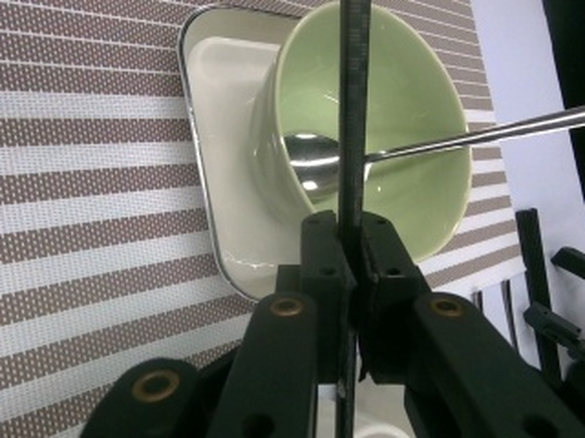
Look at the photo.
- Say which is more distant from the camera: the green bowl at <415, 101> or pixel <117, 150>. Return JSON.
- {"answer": "green bowl at <415, 101>"}
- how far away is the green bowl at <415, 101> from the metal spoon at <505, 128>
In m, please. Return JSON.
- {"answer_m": 0.050}
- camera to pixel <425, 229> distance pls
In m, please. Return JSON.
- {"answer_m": 0.203}
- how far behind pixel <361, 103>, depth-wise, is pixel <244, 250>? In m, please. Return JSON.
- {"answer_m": 0.122}
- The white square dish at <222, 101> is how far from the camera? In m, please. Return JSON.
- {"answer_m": 0.207}
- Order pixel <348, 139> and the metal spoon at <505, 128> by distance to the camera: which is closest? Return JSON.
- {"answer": "pixel <348, 139>"}
